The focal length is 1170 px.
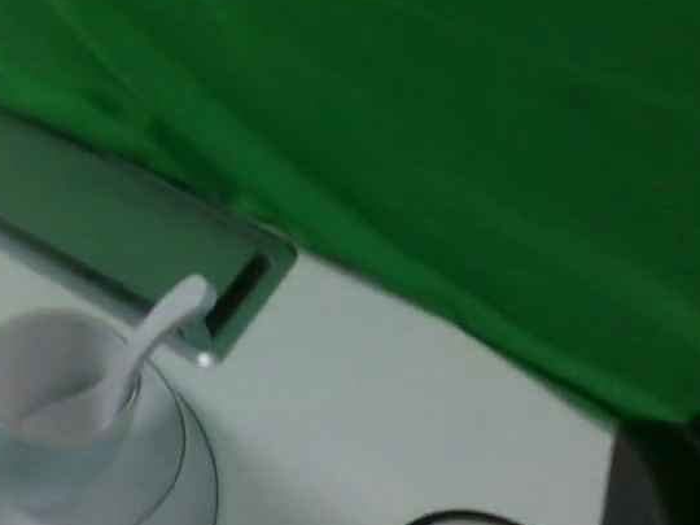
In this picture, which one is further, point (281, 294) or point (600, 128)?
point (281, 294)

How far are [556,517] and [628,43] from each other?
0.796 ft

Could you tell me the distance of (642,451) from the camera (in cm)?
11.5

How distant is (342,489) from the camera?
0.580 m

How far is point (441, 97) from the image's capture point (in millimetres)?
582

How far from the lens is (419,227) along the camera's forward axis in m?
0.645

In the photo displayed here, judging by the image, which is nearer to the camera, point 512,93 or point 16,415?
point 16,415

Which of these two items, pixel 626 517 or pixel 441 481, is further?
pixel 441 481

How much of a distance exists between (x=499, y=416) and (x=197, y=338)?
16.9 centimetres

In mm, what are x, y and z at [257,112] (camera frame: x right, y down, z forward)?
(-51, -83, 640)

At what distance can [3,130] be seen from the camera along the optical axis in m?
0.652

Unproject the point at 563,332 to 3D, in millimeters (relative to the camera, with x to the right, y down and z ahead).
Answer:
(113, 37, 646)

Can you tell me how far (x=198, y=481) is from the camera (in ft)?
1.663

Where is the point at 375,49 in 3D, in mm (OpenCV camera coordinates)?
(13, -105, 579)

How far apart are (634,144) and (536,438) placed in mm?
177

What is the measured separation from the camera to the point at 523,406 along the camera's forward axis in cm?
65.7

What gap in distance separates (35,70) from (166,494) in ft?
1.033

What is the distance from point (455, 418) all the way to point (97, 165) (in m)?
0.242

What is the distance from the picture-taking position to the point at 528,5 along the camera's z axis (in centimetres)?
52.9

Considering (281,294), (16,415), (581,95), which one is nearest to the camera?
(16,415)

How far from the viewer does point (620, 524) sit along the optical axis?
12.0 centimetres

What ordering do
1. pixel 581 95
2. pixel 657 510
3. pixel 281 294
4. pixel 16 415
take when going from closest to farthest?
1. pixel 657 510
2. pixel 16 415
3. pixel 581 95
4. pixel 281 294

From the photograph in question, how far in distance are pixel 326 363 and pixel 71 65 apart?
0.738 feet
